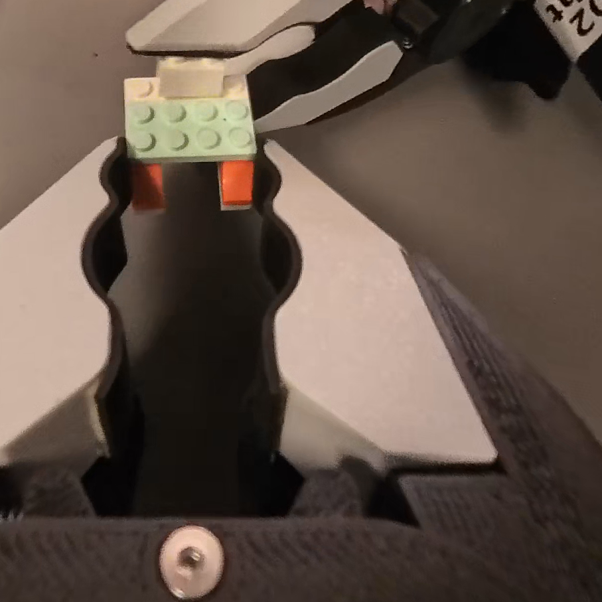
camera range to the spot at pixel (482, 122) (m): 0.262
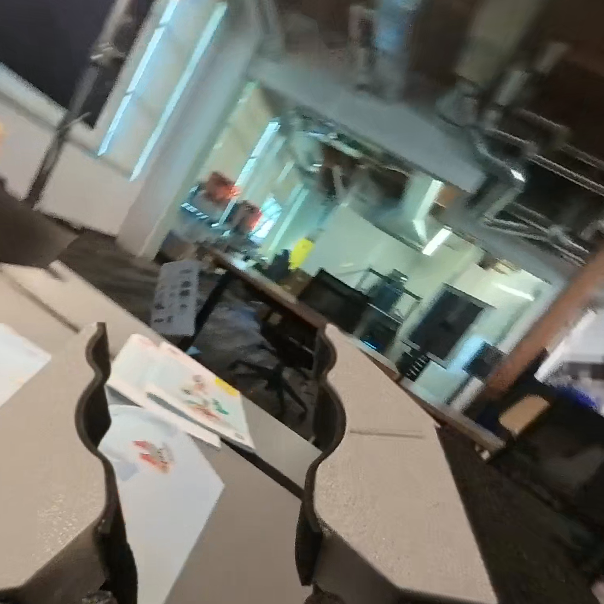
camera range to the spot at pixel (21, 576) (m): 0.051
